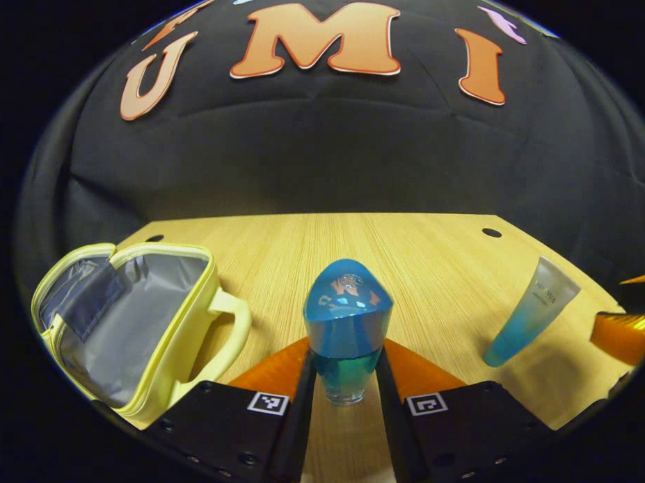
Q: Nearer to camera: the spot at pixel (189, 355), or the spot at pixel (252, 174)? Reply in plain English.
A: It's the spot at pixel (189, 355).
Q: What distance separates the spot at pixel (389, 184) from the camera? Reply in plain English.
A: The depth is 49.7 cm.
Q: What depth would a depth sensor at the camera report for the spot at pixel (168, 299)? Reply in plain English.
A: The spot at pixel (168, 299) sits about 25.3 cm away.
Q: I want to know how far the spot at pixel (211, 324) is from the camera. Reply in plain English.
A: 22.4 cm or so.
